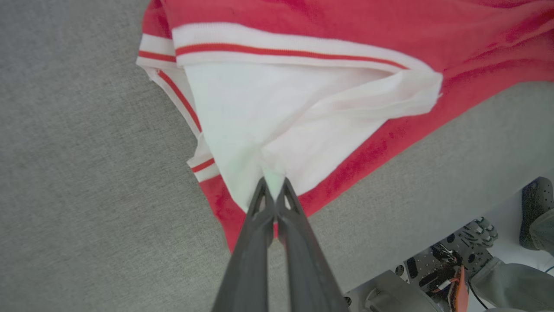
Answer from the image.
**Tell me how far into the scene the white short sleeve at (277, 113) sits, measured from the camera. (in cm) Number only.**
13.4

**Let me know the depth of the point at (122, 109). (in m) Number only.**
0.138

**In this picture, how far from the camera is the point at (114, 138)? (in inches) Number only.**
5.5

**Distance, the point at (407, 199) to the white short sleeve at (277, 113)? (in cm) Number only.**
14.7

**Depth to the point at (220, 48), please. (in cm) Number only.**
12.0

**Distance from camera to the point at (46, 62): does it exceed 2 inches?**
Yes

